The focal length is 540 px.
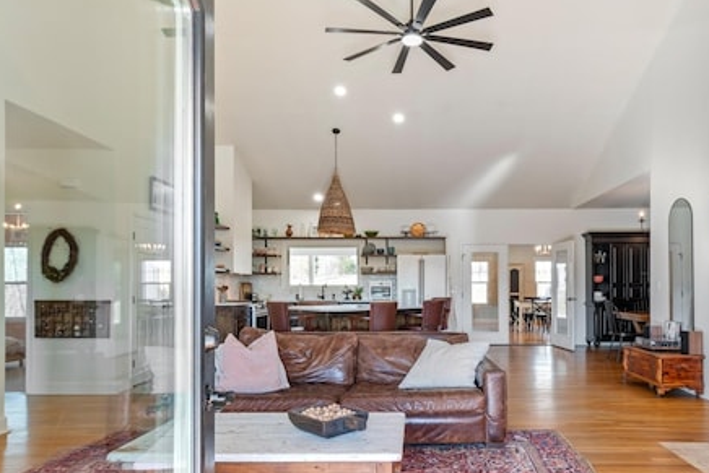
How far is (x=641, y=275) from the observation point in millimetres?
9316

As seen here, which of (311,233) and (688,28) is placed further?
(311,233)

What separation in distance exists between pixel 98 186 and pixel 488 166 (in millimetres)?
7626

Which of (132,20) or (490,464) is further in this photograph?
(490,464)

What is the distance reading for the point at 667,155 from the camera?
5.84m

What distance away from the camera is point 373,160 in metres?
8.73

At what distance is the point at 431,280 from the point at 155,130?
28.2 feet

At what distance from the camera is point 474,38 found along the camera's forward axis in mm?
6428

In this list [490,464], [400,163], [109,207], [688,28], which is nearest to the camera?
[109,207]

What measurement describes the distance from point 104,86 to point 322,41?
206 inches

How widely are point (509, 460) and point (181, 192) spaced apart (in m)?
2.89

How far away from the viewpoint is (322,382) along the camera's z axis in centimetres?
419

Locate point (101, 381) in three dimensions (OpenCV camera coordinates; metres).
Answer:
(-0.78, 0.46, 1.76)

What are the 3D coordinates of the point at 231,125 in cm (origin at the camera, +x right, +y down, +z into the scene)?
(-172, -157, 815)

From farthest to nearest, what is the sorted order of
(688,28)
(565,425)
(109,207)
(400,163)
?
(400,163) → (688,28) → (565,425) → (109,207)

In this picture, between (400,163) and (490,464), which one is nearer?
(490,464)

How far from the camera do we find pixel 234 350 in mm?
4059

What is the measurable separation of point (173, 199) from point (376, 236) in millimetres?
8573

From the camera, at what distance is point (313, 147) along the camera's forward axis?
858cm

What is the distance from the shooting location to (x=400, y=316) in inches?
320

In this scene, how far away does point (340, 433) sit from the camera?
8.23 feet

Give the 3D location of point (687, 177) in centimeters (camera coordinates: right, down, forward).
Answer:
(355, -63, 540)

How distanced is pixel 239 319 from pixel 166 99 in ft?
22.0
